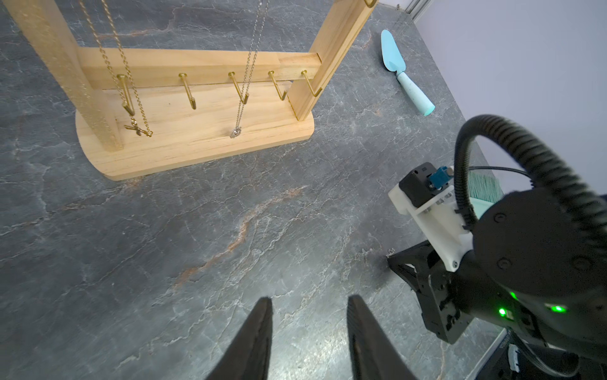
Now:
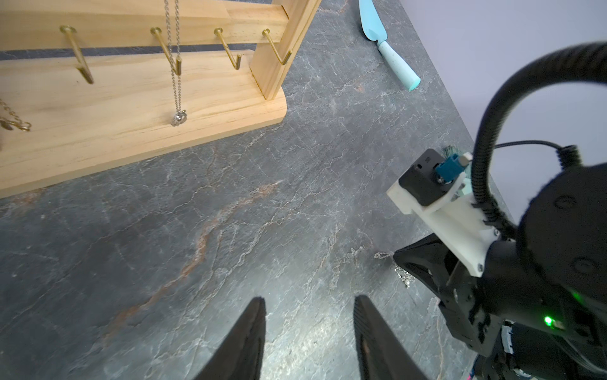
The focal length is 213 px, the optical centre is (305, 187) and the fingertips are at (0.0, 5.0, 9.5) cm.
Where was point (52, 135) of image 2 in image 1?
[152, 139]
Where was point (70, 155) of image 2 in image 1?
[162, 154]
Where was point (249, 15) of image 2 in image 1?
[293, 61]
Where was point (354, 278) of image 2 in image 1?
[363, 274]
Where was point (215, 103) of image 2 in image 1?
[259, 121]
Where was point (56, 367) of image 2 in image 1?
[144, 300]
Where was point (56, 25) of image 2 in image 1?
[177, 72]
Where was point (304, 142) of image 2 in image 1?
[327, 156]
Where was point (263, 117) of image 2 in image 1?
[295, 134]
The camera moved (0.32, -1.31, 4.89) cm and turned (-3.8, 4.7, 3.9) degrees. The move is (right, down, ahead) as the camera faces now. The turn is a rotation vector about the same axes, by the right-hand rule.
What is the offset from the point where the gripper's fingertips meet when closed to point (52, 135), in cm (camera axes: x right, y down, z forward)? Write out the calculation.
Same point in image 1: (152, 139)
Lens distortion: small
With the camera's turn undone = (152, 139) rotated by (3.8, -4.7, -3.9) degrees = (117, 132)
Parallax in x = 117 − 52 = 65 px
Pixels from centre = 117 − 305 = -188 px
Depth = (focal length × move right − pixels from centre × move ahead) ÷ parallax = (213 × 0.32 − (-188) × 4.89) ÷ 65 = (68.16 − (-919.32)) ÷ 65 = 987.48 ÷ 65 = 15.2 cm
Right of the camera ≈ -18.1 cm
Down from the camera ≈ -3.5 cm
From the fingertips = (right, down, depth) − fingertips = (-18.1, -3.5, 15.2) − (0.0, 5.0, 9.5) = (-18.1, -8.5, 5.7) cm
Between the fingers? no
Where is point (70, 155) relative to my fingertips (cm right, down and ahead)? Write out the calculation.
Same point in image 1: (162, 154)
Lens distortion: small
With the camera's turn undone = (162, 154) rotated by (3.8, -4.7, -3.9) degrees = (131, 148)
Parallax in x = 131 − 70 = 61 px
Pixels from centre = 131 − 305 = -174 px
Depth = (focal length × move right − pixels from centre × move ahead) ÷ parallax = (213 × 0.32 − (-174) × 4.89) ÷ 61 = (68.16 − (-850.86)) ÷ 61 = 919.02 ÷ 61 = 15.1 cm
Right of the camera ≈ -16.7 cm
Down from the camera ≈ -2.1 cm
From the fingertips = (right, down, depth) − fingertips = (-16.7, -2.1, 15.1) − (0.0, 5.0, 9.5) = (-16.7, -7.1, 5.6) cm
Between the fingers? no
